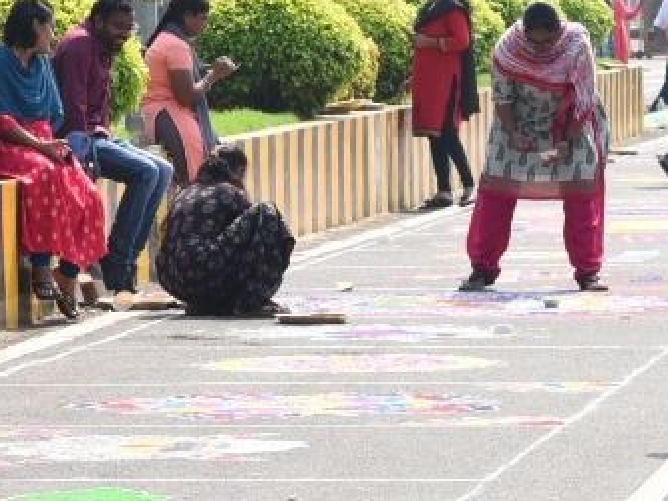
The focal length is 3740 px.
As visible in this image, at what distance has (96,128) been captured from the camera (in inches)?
776

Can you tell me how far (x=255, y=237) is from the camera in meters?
19.0

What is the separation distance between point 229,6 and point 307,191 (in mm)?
3918

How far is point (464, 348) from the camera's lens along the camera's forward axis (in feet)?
57.2

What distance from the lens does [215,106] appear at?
28319mm

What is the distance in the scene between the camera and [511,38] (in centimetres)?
2040

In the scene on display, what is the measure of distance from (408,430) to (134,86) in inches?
297

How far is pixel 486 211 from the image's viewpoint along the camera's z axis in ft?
67.4

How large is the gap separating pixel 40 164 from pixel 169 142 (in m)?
2.74

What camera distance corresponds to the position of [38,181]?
18.7 m

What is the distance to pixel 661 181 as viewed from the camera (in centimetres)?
3182

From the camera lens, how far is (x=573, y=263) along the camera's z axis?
20382 mm

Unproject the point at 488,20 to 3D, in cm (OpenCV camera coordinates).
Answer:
(141, -211, 3444)

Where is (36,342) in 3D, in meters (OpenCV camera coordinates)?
(-1.41, 0.44, 17.99)

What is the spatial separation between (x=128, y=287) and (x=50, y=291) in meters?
1.21

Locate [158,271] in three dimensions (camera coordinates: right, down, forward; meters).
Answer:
(-0.90, 0.11, 19.37)
